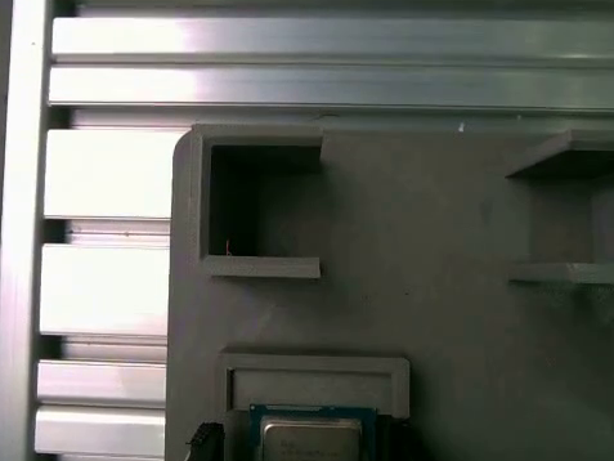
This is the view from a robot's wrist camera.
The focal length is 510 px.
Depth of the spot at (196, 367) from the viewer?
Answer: 16.1cm
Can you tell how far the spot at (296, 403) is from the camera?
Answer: 15.3cm
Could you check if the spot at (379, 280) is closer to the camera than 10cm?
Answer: No
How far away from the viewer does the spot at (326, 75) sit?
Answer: 17.7cm
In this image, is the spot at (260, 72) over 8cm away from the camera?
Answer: Yes
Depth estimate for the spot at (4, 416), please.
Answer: 16.7cm
